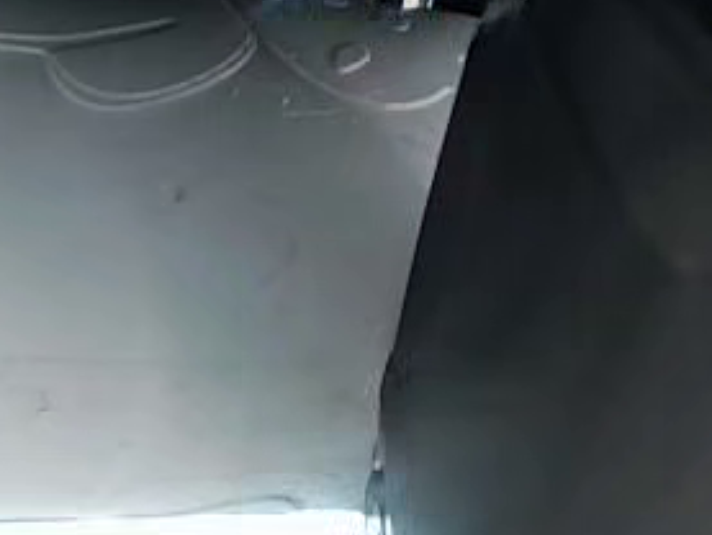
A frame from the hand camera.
What's the range from the camera to the surface at x=386, y=423? No need to be exact. 3 inches
What's the range from the camera to the surface at x=348, y=484? No need to be exact. 3 inches
What's the range from the camera to the surface at x=47, y=173? No need to be exact. 3 inches
What's the range from the camera to the surface at x=430, y=207? No need to be exact. 3 inches
What's the range from the camera to the surface at x=80, y=446? No need to be exact. 3 inches
What's the range from the camera to the surface at x=533, y=279? No need to be exact. 2 inches
Straight-line distance, the surface at x=80, y=446 to the surface at x=47, y=173? No need to be exact. 1 inch
